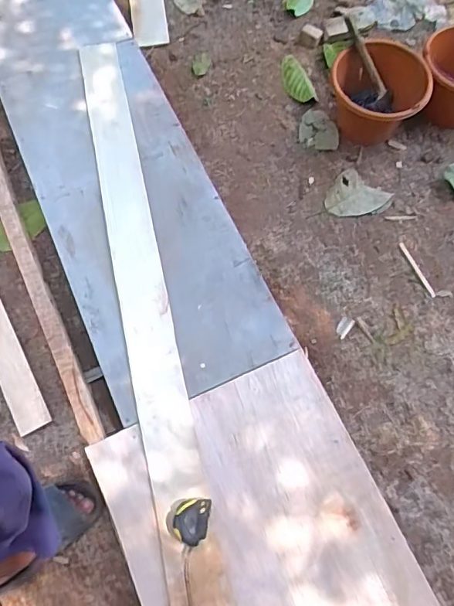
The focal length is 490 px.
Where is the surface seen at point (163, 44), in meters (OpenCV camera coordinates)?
(-0.190, -0.771, 1.452)

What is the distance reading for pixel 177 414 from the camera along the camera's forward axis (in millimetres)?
992

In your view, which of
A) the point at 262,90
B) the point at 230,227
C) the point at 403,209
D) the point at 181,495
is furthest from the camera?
the point at 262,90

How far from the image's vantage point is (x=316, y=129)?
4.438ft

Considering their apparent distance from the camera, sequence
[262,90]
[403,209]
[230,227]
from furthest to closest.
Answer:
1. [262,90]
2. [403,209]
3. [230,227]

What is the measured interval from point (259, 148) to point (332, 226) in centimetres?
31.4

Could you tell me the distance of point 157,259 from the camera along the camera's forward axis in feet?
3.65

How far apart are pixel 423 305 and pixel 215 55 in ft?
3.09

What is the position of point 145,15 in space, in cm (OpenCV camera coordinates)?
(-24.3, -85.7, 145.0)

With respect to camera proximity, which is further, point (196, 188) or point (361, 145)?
point (361, 145)

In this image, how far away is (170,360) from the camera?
1023 mm

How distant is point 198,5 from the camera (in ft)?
5.02

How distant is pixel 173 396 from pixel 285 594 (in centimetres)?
41.5

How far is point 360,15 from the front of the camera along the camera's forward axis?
152.7cm

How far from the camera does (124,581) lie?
94.6cm

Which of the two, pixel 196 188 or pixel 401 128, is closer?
pixel 196 188

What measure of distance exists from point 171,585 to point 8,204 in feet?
3.01

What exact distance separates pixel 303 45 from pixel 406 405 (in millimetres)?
1093

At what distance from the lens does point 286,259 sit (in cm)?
120.4

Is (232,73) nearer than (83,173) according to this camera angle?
No

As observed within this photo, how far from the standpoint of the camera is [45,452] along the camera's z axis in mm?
1031

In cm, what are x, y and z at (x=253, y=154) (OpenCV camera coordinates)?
(7.3, -40.7, 133.3)

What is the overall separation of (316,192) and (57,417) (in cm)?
83.3
